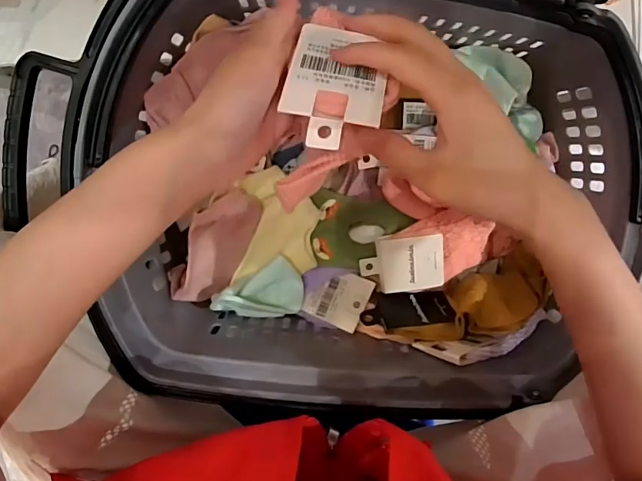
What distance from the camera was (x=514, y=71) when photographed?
0.423 m

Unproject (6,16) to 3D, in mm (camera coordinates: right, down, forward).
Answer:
(-473, -328, 532)

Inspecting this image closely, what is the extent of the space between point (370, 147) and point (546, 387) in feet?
0.911

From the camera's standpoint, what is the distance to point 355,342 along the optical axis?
1.442ft

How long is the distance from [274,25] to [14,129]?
25.4 centimetres

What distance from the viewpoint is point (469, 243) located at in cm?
44.6

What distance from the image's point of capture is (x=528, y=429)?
0.323 metres

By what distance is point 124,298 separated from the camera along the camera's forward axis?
14.51 inches

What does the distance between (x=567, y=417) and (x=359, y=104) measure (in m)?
0.267

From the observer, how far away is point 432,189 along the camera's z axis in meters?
0.230

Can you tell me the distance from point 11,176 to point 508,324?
463 millimetres

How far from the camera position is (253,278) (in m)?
0.444

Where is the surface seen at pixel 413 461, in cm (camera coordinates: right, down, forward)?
(4.7, 11.6, 22.5)

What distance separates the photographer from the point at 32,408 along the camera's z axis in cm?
27.2

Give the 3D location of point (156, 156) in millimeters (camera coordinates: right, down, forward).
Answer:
(-83, -42, 226)

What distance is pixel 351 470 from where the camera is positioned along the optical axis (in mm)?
286
